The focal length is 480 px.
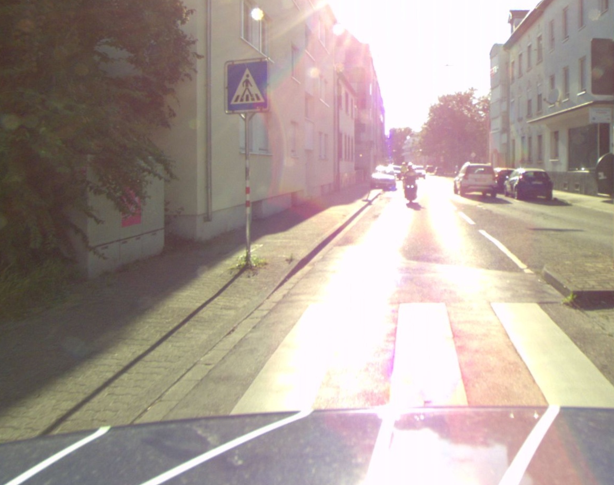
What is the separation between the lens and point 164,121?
9456 mm

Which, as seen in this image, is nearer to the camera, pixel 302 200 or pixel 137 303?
pixel 137 303

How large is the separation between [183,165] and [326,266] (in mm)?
3354

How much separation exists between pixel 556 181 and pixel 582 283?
61.6 feet

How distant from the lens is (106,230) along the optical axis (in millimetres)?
7241

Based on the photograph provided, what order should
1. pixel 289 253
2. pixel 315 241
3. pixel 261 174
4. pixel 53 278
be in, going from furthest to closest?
pixel 261 174, pixel 315 241, pixel 289 253, pixel 53 278

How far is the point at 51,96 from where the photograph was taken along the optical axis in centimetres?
631

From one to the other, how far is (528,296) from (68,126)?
7.46m

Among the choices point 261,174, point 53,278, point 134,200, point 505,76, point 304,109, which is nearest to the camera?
point 53,278

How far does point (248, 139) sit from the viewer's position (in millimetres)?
12731

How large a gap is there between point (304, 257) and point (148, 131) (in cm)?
358

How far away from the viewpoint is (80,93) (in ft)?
22.5

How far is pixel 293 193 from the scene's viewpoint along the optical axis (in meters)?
17.2

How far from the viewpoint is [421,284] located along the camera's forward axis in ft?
31.9

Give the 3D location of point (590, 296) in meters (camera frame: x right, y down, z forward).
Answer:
(5.13, 1.02, 8.12)

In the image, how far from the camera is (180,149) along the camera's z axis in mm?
9493

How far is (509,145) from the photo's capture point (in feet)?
120

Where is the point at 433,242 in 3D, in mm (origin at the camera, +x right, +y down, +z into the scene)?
(4162, 25, 15224)

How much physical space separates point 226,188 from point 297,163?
23.2 ft

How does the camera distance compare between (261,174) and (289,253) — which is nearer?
(289,253)

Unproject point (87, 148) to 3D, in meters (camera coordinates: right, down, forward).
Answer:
(-2.61, -1.19, 6.35)

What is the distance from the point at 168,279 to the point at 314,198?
14196mm

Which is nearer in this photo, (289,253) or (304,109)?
(289,253)
